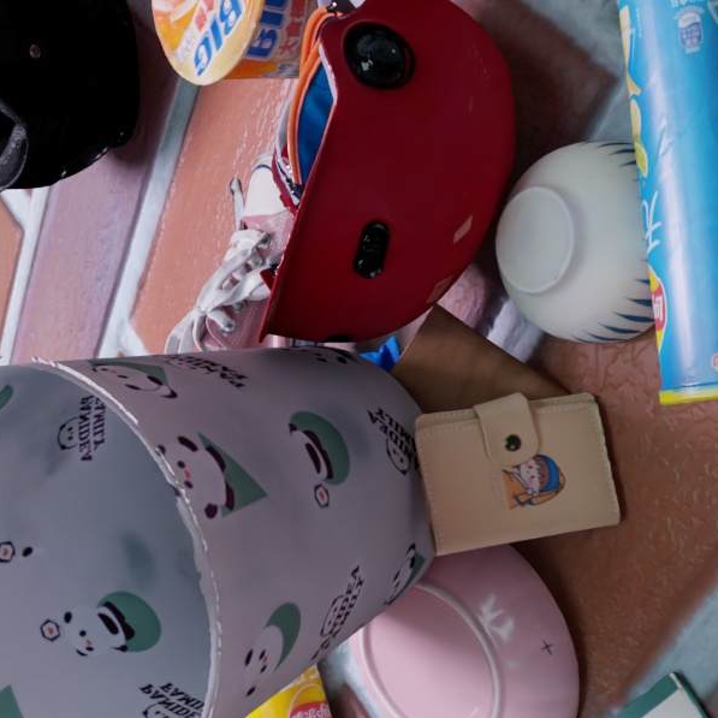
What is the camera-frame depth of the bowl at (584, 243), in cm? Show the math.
Edge pixels: (575, 142), (575, 342)
Real size across the view ≈ 11.3 cm
Size in the image = 342 − 142 = 200 px
Focal length ≈ 1100 px
Depth = focal length × real size ÷ size in the image = 1100 × 11.3 ÷ 200 = 62.1 cm
